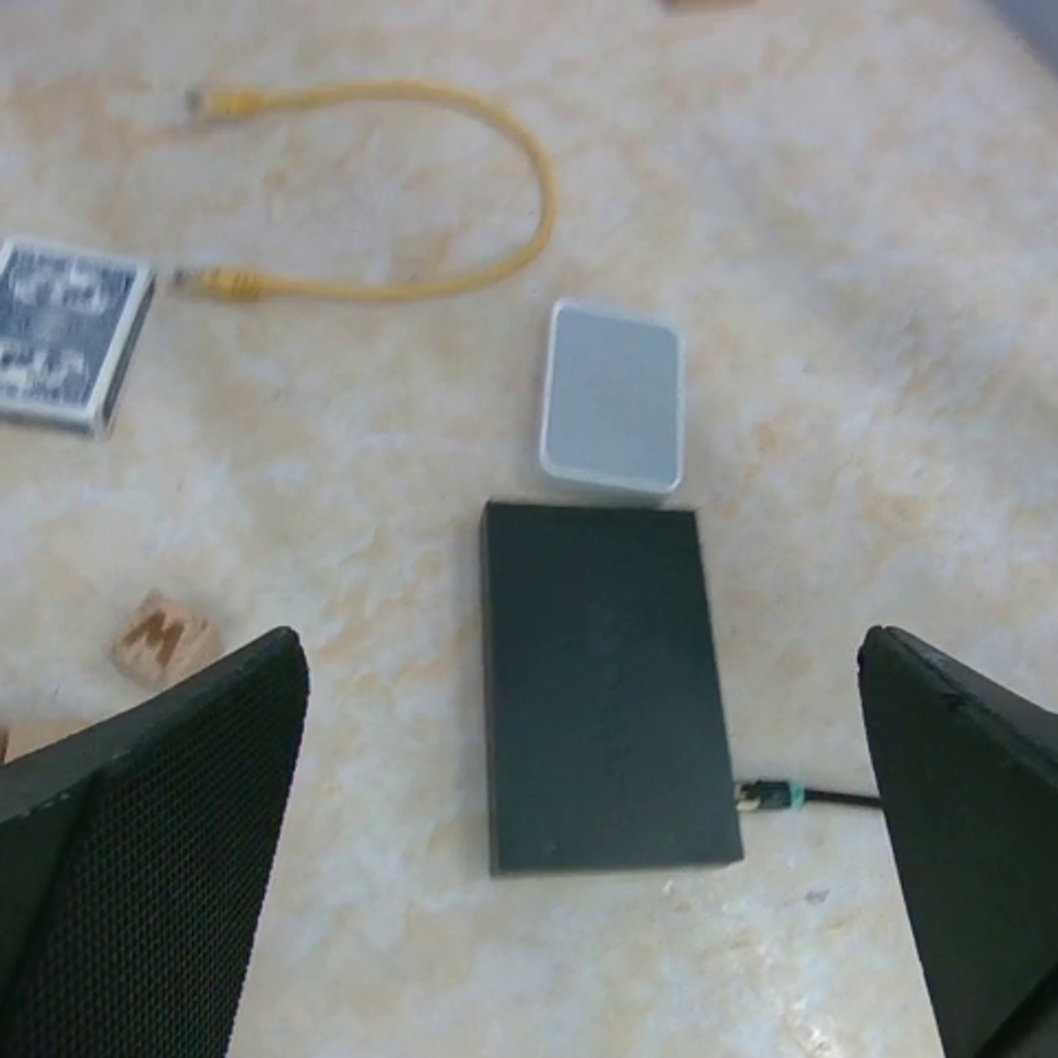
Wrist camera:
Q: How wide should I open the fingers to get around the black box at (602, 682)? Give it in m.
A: 0.099 metres
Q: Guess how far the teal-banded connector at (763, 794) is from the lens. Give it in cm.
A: 40.2 centimetres
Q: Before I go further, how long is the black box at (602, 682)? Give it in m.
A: 0.154 metres
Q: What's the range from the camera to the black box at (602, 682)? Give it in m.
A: 0.399 metres
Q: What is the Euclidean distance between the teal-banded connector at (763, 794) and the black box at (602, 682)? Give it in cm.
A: 8.3 centimetres
